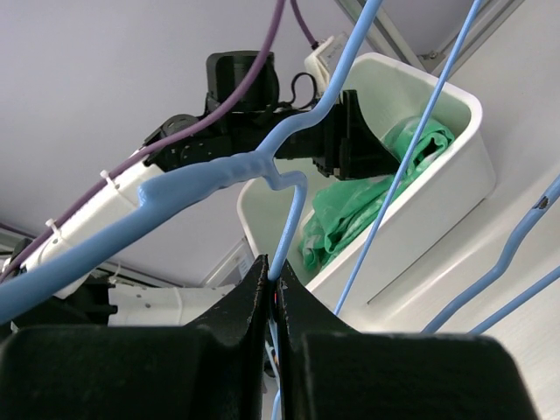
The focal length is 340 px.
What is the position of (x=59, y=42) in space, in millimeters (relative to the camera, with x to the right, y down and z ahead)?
(-328, -253, 503)

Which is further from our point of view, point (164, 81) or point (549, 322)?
point (164, 81)

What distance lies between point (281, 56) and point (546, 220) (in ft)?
1.578

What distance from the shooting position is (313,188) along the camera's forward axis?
0.667m

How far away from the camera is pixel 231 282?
2.716 feet

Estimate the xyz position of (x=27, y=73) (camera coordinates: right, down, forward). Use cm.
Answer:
(-38.4, -21.2, 51.6)

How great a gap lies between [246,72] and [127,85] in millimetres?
331

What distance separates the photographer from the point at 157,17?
52.3 centimetres

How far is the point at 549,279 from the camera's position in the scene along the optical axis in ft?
1.274

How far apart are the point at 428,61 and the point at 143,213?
666 millimetres

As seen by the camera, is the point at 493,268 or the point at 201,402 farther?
the point at 493,268

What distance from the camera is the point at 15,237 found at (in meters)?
0.660

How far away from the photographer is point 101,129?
0.599m

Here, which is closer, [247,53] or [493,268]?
[247,53]

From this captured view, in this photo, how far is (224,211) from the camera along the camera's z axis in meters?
0.793

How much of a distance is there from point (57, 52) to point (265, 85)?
37.5 centimetres

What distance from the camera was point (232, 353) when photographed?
0.137ft
